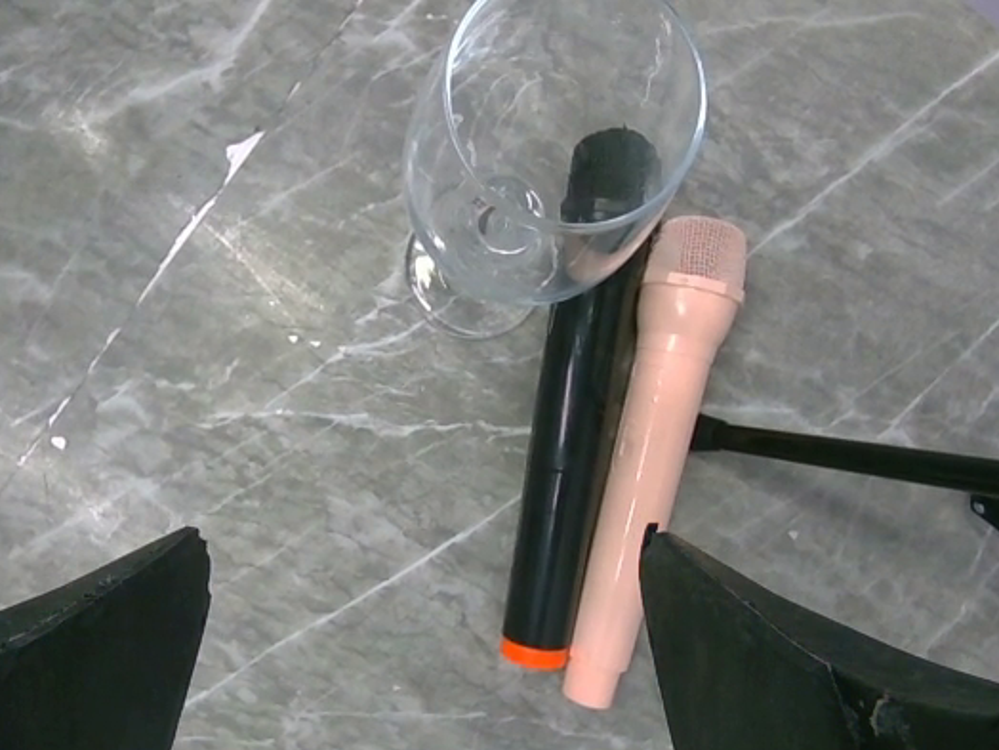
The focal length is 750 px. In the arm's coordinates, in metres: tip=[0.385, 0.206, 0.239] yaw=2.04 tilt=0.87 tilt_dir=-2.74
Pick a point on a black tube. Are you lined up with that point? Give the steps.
Black tube: at (996, 478)
Spot straight below the gripper: (407, 486)
Error right in the picture ~ 0.199 m
Error up in the picture ~ 0.009 m
Picture right, in the arm's axes = (cos(yaw), sin(yaw)) = (cos(2.04), sin(2.04)) = (-0.452, 0.892)
Picture up, in the arm's axes = (-sin(yaw), cos(yaw)) = (-0.892, -0.452)
Move = error right * picture right + error up * picture up = 0.199 * (-0.452, 0.892) + 0.009 * (-0.892, -0.452) = (-0.098, 0.173) m
Target = tip + move = (0.385, 0.206) + (-0.098, 0.173) = (0.287, 0.379) m
Length of the move = sqrt((-0.098)**2 + 0.173**2) = 0.199 m
Lined up (within 0.02 m)? 0.199 >= 0.02, so no
